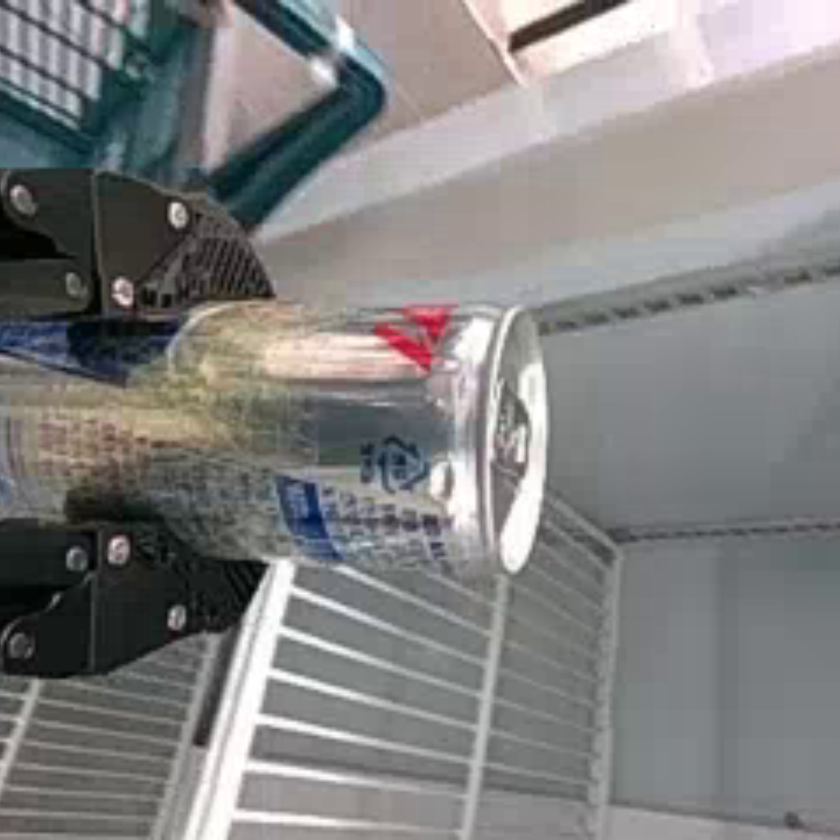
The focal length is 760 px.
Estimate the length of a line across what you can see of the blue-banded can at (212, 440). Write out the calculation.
True size ≈ 5.0 cm
Edge pixels: (210, 554), (215, 305)
Size in the image = sqrt((215 - 210)^2 + (554 - 305)^2) = 249 px
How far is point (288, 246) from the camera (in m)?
0.323
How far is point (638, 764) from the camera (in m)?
0.540
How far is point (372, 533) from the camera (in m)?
0.138
